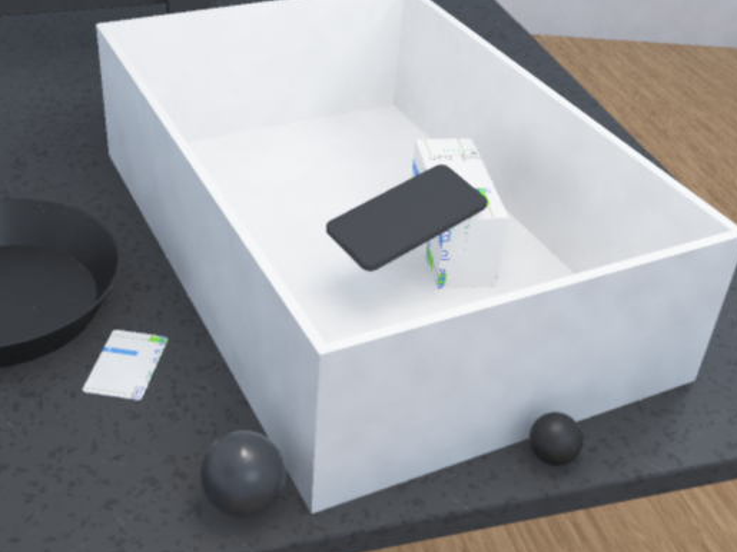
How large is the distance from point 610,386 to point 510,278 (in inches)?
8.03

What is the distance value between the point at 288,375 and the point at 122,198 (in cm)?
46.1

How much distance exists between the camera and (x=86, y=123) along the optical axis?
49.92 inches

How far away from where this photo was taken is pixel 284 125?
1.293 m

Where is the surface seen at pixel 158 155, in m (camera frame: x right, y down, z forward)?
(-0.210, -0.121, 0.986)

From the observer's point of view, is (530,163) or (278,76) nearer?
(530,163)

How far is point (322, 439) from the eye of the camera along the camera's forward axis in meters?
0.749

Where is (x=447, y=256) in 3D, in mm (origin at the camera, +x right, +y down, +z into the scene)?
(80, -20, 1012)

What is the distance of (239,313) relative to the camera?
0.852 m

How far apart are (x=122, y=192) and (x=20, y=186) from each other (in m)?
0.118

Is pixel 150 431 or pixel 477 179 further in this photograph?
pixel 477 179

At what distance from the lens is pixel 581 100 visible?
141.3 centimetres

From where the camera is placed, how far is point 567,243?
3.522 feet

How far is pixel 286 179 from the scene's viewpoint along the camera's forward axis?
1187 millimetres

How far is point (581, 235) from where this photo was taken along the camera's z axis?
1.047m

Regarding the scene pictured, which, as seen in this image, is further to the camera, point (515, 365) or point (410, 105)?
point (410, 105)

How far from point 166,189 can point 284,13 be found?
0.331 meters
